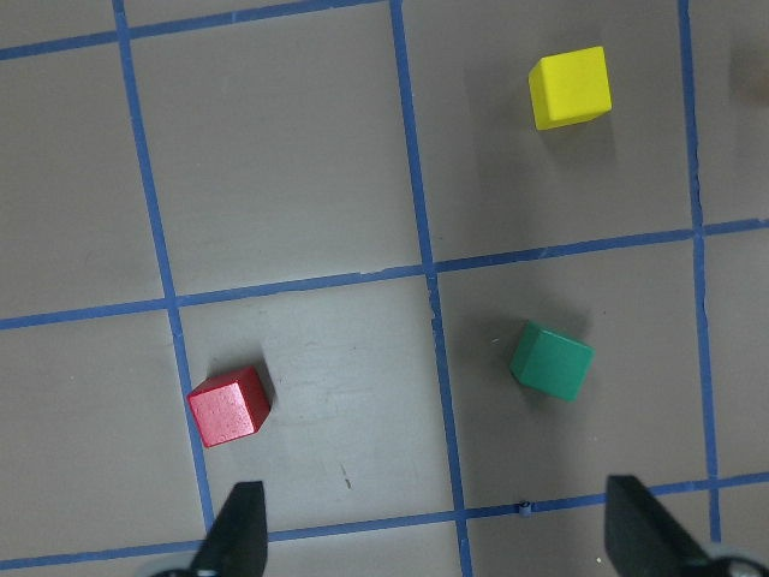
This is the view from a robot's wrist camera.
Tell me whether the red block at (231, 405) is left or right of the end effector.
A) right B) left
B) left
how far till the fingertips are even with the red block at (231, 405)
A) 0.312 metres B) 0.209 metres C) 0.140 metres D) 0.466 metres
A) 0.312 metres
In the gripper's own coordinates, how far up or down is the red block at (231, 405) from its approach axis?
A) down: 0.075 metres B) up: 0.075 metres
A) down: 0.075 metres
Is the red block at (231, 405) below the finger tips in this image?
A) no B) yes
A) no
